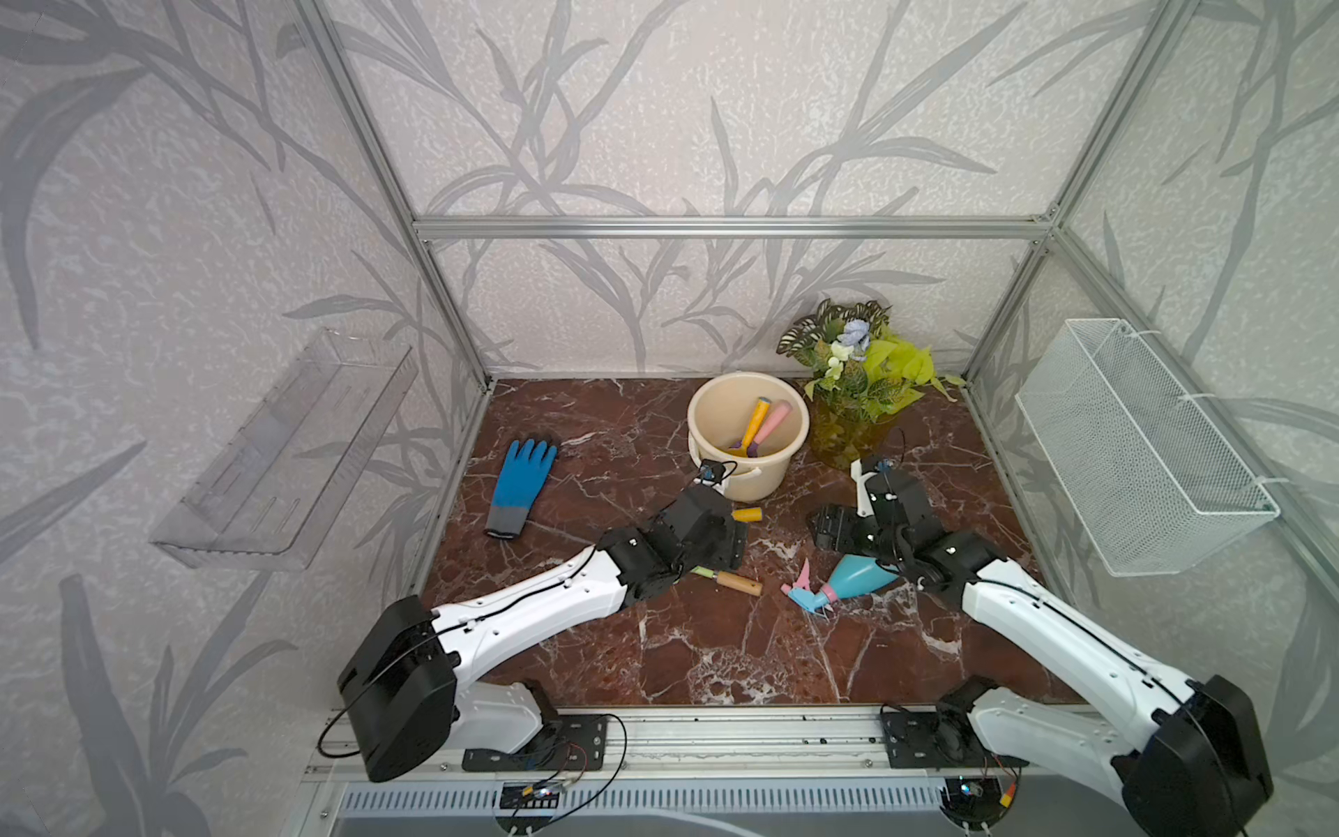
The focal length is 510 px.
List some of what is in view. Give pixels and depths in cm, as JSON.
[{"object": "teal spray bottle pink trigger", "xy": [856, 574], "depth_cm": 85.6}, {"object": "green potted plant glass vase", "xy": [863, 374], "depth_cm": 93.8}, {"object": "blue gardening glove", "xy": [522, 473], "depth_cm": 104.5}]
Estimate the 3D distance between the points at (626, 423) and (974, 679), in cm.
78.5
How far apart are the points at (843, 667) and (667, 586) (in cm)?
40.5
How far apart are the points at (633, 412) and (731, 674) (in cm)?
58.3
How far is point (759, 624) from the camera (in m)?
0.863
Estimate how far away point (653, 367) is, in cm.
125.9
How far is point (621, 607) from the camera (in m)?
0.559
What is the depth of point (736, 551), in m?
0.723
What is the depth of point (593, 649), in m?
0.836
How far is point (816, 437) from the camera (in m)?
1.069
